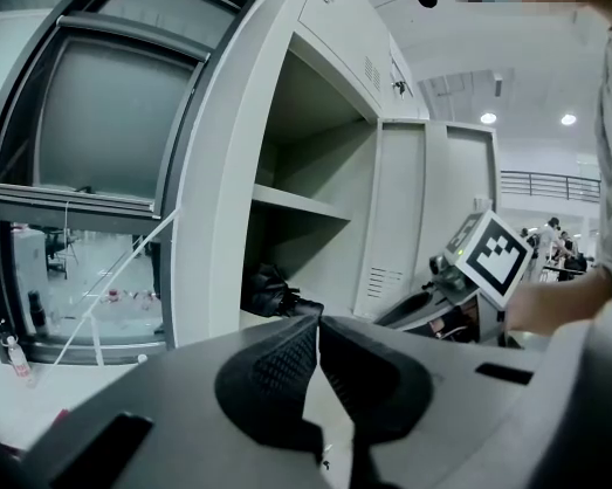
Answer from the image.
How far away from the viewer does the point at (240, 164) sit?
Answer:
14.2 centimetres
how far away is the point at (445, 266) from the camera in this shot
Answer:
16.9 centimetres
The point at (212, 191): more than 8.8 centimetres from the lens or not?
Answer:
yes
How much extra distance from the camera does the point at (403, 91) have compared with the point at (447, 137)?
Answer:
7.0 centimetres
